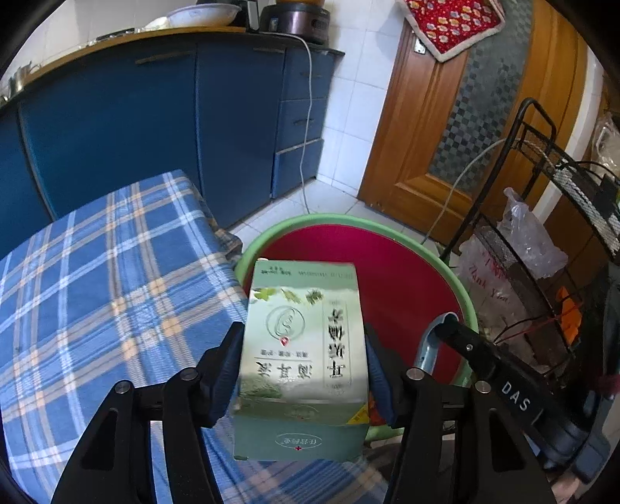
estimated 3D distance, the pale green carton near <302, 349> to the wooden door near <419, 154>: 110.4 cm
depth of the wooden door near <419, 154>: 91.1 cm
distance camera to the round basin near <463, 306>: 21.1 cm
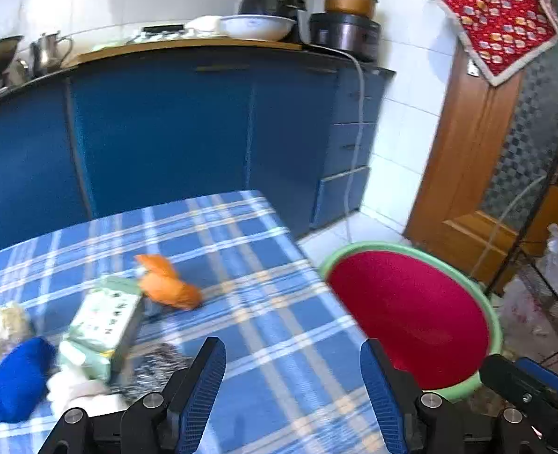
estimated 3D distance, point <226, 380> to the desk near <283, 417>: 5.3 cm
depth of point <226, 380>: 19.7 cm
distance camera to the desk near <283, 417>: 17.4 cm
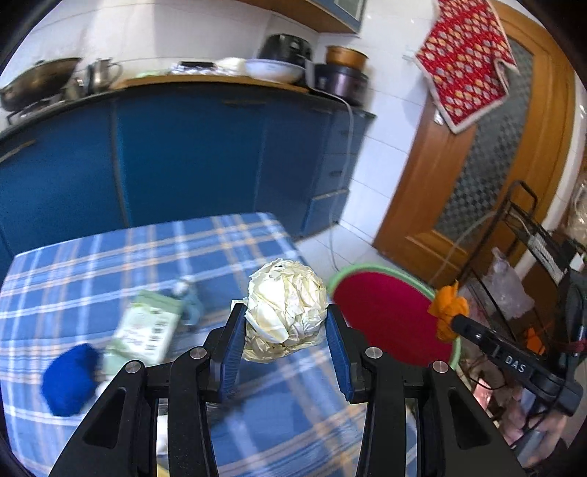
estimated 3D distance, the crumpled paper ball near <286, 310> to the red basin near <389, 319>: 40.6 cm
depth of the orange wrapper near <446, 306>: 20.0 cm
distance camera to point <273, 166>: 80.0 cm
